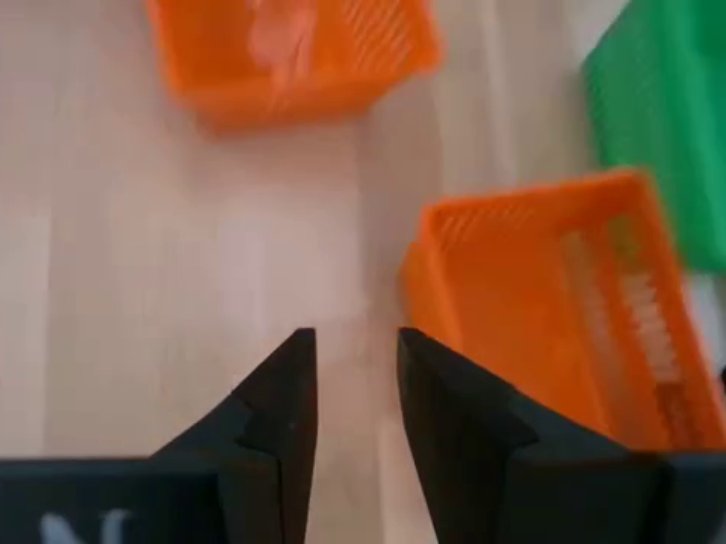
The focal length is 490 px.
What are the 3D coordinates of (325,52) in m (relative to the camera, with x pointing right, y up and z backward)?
(-0.020, 0.115, -0.254)

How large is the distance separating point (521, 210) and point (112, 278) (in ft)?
0.60

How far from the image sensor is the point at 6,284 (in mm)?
190

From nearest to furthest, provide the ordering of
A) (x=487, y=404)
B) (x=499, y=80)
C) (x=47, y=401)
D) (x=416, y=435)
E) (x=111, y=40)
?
(x=487, y=404) < (x=416, y=435) < (x=47, y=401) < (x=111, y=40) < (x=499, y=80)

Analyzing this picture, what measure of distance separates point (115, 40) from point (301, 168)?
0.11 meters

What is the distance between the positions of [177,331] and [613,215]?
21.2cm

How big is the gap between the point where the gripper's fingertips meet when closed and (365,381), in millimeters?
120

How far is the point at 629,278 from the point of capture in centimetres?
25.0

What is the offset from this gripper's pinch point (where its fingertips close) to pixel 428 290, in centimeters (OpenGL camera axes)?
(2.5, 1.1, -8.8)

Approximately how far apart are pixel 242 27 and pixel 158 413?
0.19 metres

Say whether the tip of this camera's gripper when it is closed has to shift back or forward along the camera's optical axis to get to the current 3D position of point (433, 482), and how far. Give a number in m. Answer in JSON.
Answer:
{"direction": "back", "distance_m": 0.024}

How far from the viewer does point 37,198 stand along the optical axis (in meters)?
0.20

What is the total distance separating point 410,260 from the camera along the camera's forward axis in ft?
0.71

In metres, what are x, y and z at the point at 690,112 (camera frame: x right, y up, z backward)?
(0.148, 0.073, -0.236)

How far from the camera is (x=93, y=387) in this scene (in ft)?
0.63

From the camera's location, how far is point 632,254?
0.25 meters

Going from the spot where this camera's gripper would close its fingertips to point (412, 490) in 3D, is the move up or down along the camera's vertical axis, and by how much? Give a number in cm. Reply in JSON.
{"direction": "down", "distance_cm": 7.9}

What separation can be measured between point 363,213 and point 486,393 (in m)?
0.17

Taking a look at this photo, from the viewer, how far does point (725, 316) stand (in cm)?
29.5

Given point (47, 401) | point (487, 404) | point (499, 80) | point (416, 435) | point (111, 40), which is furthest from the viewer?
point (499, 80)

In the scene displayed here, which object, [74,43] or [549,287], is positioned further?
[549,287]

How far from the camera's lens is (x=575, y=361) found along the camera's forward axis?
0.845ft

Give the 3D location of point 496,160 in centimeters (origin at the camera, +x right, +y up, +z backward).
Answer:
(7.1, 6.0, -27.1)

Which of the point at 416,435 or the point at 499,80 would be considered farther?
the point at 499,80

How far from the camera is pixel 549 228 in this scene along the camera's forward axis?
258 mm

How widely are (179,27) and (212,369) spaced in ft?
0.54

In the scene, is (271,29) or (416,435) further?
(271,29)
